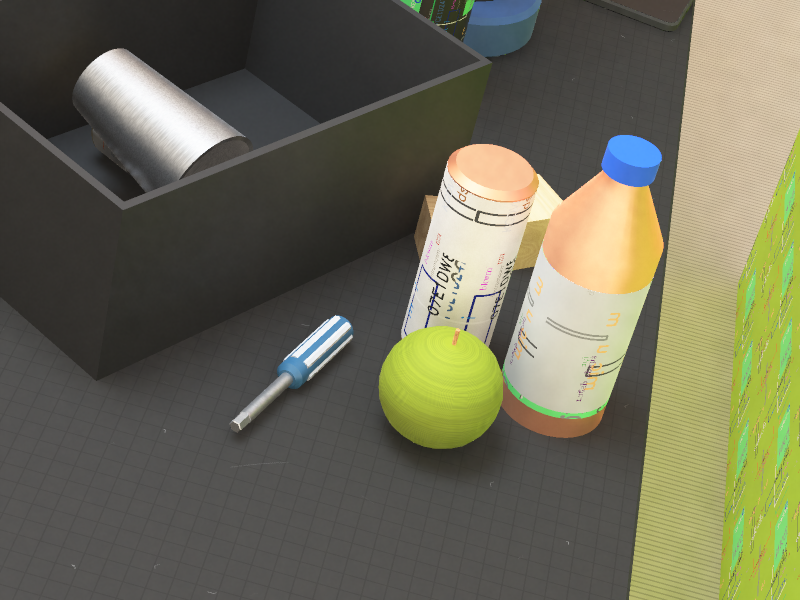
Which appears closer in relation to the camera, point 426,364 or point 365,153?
point 426,364

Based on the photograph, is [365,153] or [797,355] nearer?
[365,153]

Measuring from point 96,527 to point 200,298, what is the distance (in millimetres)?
172

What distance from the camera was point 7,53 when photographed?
121.3cm

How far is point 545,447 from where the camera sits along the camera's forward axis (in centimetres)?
115.8

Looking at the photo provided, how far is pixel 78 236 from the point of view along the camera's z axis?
1085 mm

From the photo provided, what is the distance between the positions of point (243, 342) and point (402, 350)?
11.2cm

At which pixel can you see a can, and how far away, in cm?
(472, 241), 112.9 cm

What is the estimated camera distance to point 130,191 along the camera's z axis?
1.261 metres

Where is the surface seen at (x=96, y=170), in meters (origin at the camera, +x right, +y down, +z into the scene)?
(-0.192, -0.082, 1.271)

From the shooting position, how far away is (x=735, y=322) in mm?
2734

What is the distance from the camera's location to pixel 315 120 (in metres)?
1.369

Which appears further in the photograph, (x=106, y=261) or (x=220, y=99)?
(x=220, y=99)

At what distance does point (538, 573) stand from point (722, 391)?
1571 millimetres

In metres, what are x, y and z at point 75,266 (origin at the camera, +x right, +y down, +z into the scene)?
(-0.177, -0.018, 1.097)

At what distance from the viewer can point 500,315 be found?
49.08 inches

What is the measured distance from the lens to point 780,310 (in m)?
2.422

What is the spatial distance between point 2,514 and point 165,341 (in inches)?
6.51

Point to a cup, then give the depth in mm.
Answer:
(152, 121), 1155 mm
